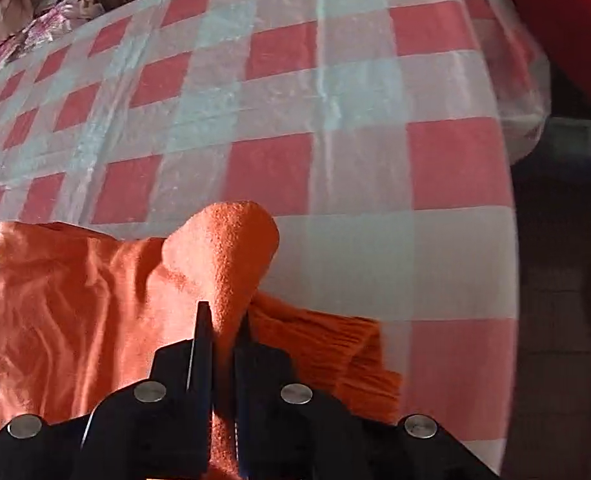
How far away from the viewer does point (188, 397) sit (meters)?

Close to 0.074 meters.

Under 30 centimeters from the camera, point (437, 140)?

yes

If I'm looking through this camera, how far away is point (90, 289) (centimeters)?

Approximately 19.6 centimeters.

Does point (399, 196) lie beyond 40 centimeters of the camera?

no

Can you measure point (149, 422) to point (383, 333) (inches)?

Approximately 5.3 inches.

